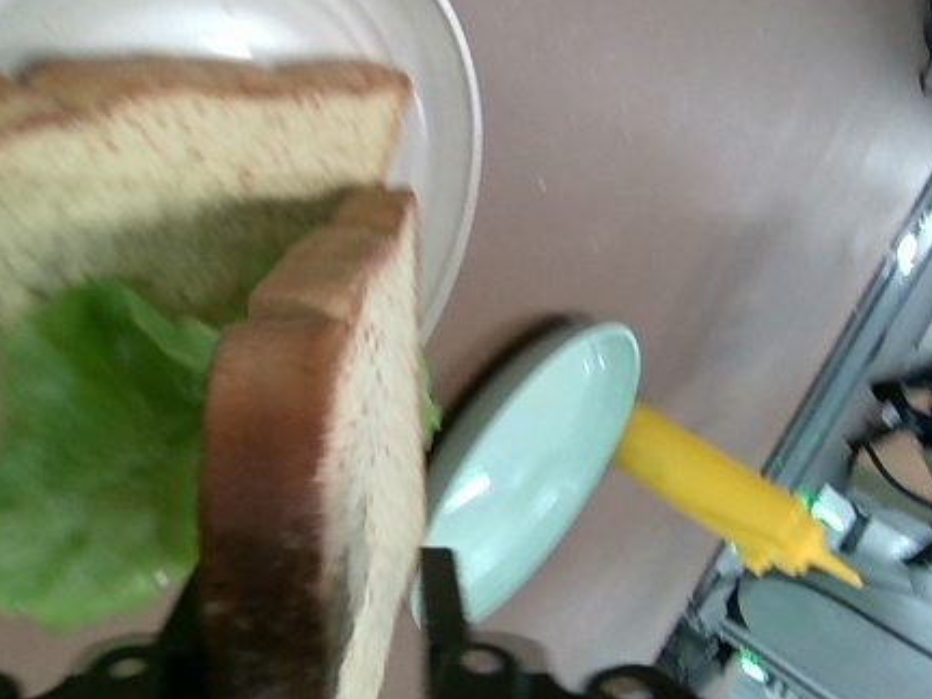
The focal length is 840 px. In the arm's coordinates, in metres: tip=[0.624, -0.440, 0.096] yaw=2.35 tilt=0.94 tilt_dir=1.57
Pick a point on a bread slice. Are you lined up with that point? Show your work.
Bread slice: at (169, 173)
Going straight down, the gripper lands at: (141, 415)
Error right in the image ≈ 0.029 m
Error up in the image ≈ 0.048 m
Image right, in the arm's axes = (cos(yaw), sin(yaw)) = (cos(2.35), sin(2.35)) = (-0.703, 0.711)
Image up, in the arm's axes = (-sin(yaw), cos(yaw)) = (-0.711, -0.703)
Move = error right × image right + error up × image up = 0.029 × (-0.703, 0.711) + 0.048 × (-0.711, -0.703) = (-0.055, -0.013) m
New position = tip + move = (0.624, -0.440) + (-0.055, -0.013) = (0.569, -0.453) m
Distance to move = √((-0.055)² + (-0.013)²) = 0.057 m
Lined up (within 0.02 m)? 0.057 ≥ 0.02, so no
